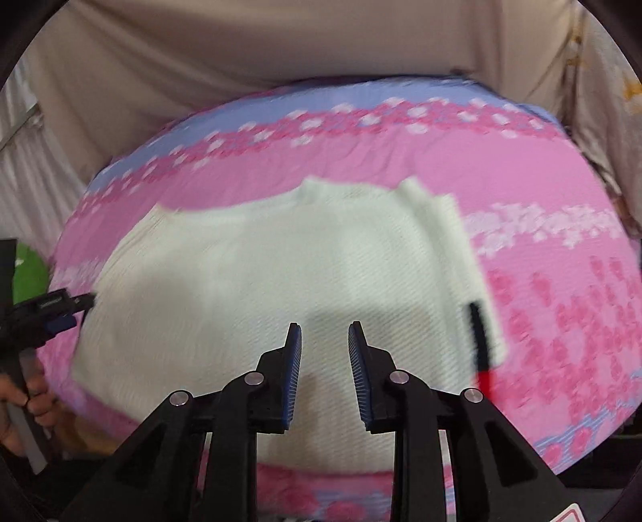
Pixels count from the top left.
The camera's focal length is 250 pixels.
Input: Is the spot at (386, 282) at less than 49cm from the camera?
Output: yes
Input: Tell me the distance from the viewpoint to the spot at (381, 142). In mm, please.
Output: about 347mm
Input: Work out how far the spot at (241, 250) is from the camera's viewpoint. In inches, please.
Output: about 10.5in
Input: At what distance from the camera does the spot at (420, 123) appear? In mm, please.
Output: about 365mm
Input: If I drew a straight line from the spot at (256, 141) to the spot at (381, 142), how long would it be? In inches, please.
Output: about 9.1in
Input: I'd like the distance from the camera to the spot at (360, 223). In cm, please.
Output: about 25.0cm
